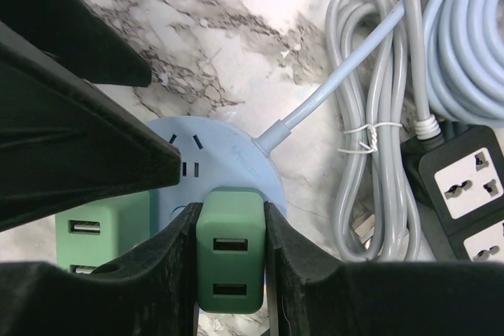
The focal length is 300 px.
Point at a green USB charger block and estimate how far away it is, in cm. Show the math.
Pixel: (230, 223)
Endpoints: (197, 251), (264, 251)
Size in the image = 264 - 197 = 67 px
Real size ~ 2.4 cm
Depth = focal length * real size / size in the image = 300 * 2.4 / 67 = 10.7 cm
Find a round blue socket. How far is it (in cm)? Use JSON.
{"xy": [224, 162], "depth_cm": 15.3}
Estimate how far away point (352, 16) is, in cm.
18.7
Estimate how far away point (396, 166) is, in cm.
18.0
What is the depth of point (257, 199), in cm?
13.2
